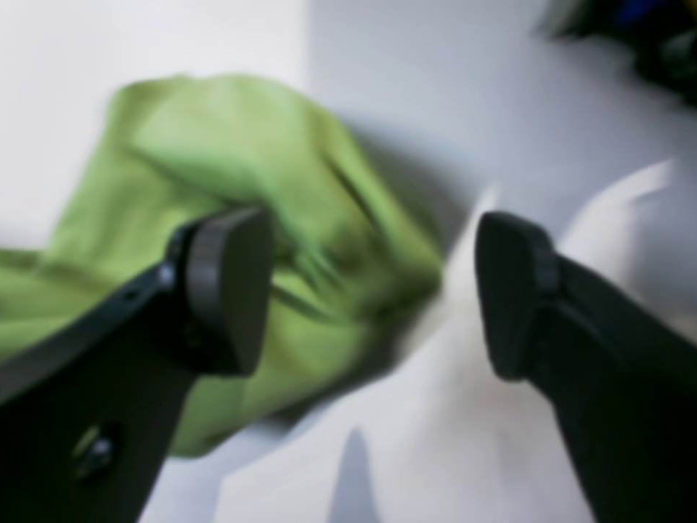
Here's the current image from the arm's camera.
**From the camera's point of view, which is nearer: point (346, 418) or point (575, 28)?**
point (346, 418)

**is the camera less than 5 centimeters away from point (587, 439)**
No

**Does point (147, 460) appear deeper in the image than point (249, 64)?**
No

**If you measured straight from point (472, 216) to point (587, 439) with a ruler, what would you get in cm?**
18.3

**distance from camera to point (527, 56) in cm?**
27.5

